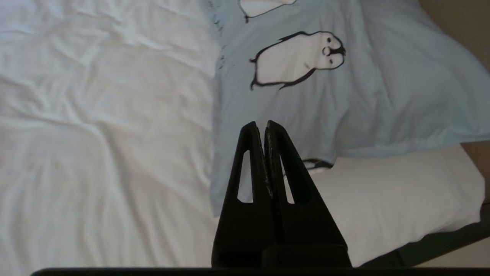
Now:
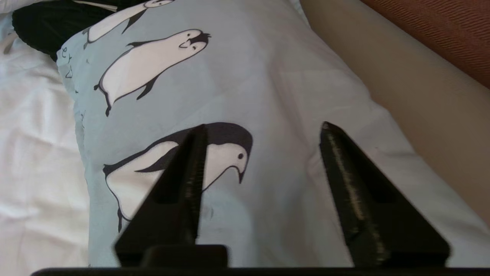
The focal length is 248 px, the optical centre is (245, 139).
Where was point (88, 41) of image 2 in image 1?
out of view
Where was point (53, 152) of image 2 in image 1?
[176, 17]
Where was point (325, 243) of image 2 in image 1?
[361, 20]
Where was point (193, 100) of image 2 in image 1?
out of view
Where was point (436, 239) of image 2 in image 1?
on the gripper
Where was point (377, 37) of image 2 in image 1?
out of view
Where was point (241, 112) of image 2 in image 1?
out of view
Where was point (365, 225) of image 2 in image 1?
on the gripper
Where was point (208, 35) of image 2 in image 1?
out of view
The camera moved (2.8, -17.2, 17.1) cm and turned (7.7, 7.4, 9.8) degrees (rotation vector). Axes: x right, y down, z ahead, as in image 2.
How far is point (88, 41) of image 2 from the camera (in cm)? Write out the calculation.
Match in image 1: out of view, so can't triangulate
Estimated depth ~ 31.2 cm
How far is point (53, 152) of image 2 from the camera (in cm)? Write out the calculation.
Match in image 1: (176, 17)
Lens distortion: small
Corrected for the turn = (176, 17) rotated by (-7.7, -7.4, -9.8) degrees = (127, 67)
Shift in y = 67 - 152 = -85 px
Pixels from centre = 67 - 139 = -72 px
Depth = (focal length * move down - pixels from centre * move ahead) / shift = (248 * (-17.2) - (-72) * 17.1) / (-85) = (-4265.6 - (-1231.2)) / (-85) = -3034.4 / (-85) = 35.7 cm
